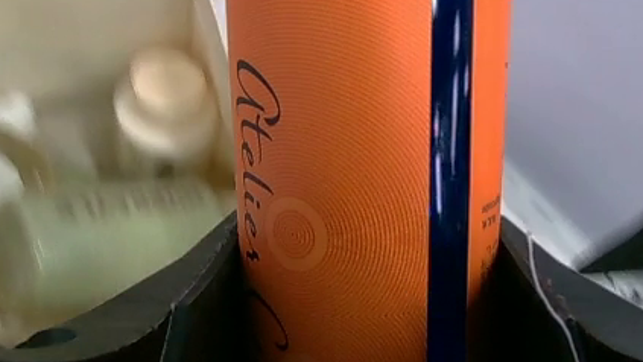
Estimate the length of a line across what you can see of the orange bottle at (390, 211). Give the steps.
Physical size ≈ 4.7 cm
Edges: (239, 211), (499, 211)
Size in the image = 499 - 239 = 260 px
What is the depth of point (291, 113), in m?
0.094
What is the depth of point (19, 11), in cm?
34.5
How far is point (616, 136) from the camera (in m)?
0.653
